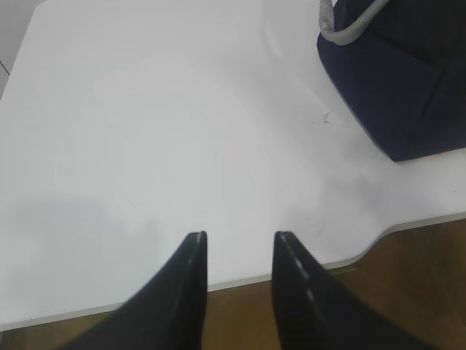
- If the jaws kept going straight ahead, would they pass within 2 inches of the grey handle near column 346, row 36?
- no
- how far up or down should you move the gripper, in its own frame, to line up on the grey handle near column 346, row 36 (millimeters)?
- Move the gripper 65 millimeters up.
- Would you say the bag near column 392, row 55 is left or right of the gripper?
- My answer: right.
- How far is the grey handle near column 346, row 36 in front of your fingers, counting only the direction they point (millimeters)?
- 274 millimeters forward.
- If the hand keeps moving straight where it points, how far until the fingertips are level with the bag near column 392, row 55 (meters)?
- About 0.24 meters, forward only.
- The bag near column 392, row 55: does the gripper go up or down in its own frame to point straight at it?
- You'd move up.
